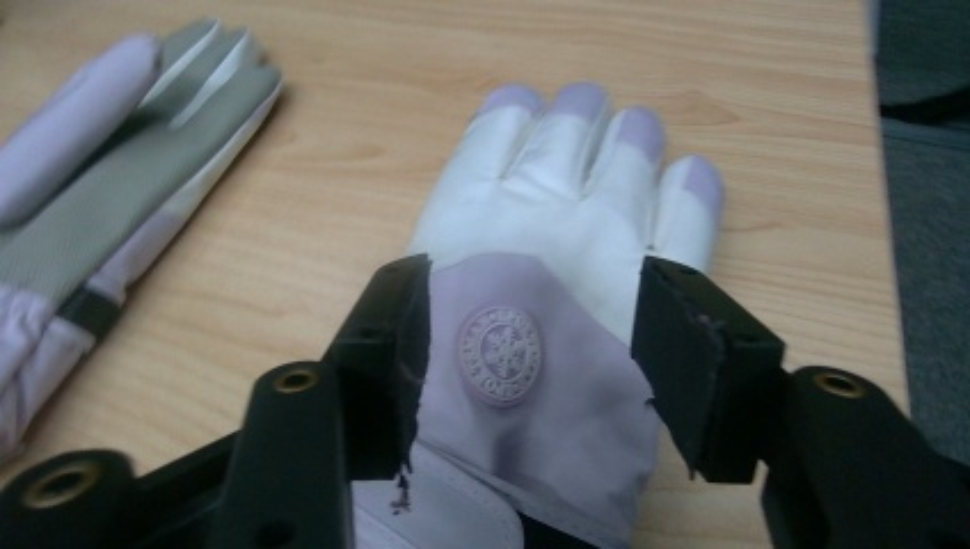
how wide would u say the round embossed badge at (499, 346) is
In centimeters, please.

roughly 2.2 cm

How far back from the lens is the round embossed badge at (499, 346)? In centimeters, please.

roughly 13.3 cm

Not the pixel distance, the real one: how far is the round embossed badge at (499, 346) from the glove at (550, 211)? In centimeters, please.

roughly 5.9 cm

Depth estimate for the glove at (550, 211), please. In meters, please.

roughly 0.171 m

